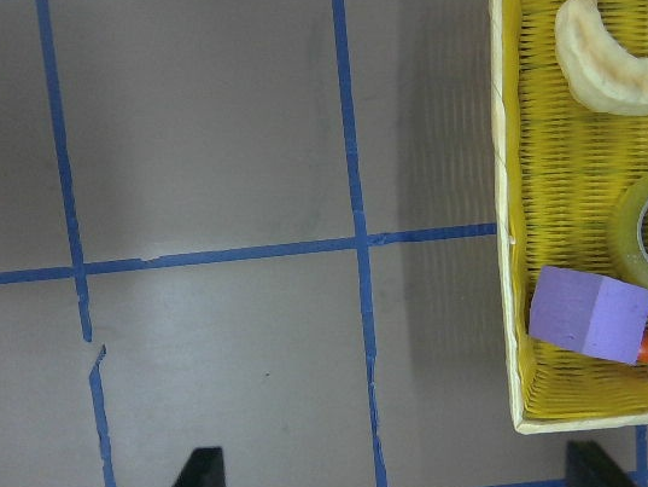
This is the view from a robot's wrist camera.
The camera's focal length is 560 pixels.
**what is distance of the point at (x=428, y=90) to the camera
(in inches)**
Roughly 18.5 in.

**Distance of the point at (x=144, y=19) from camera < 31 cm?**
No

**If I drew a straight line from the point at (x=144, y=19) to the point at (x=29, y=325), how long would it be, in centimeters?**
The distance is about 27.9 cm.

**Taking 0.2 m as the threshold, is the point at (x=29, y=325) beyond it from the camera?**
Yes

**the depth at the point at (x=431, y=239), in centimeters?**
That's 48.0 cm.

